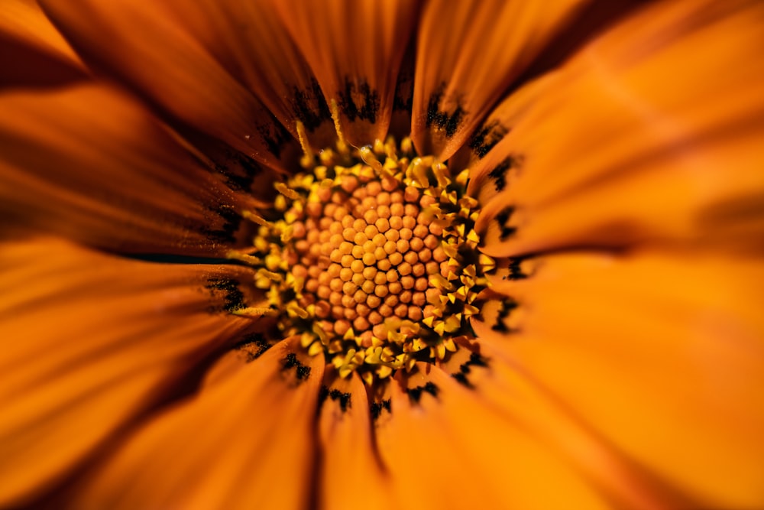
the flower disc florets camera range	0.062 metres
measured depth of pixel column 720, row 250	0.050 metres
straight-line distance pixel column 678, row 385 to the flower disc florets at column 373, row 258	0.022 metres
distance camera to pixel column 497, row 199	0.059 metres
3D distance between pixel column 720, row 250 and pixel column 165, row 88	0.035 metres
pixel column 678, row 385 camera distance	0.050 metres
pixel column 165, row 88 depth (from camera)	0.057 metres
